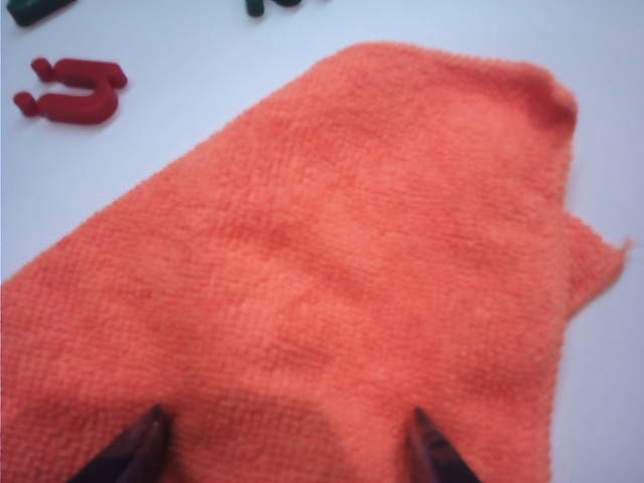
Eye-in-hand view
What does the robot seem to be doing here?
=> Probably picking up or moving a cloth
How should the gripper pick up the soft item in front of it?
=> Pinch a raised fold or a loose corner of the cloth and lift it gently.
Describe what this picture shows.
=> An orange cloth lies on a white surface in front of two dark gripper fingers, with a small red U-shaped piece with two dots and some dark green pieces behind it.
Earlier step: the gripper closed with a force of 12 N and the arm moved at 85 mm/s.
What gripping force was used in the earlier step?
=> 12 N
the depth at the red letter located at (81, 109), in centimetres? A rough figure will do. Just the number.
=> 14
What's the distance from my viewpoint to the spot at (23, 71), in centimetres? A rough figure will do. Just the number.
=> 15
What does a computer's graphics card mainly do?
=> Renders images for the display
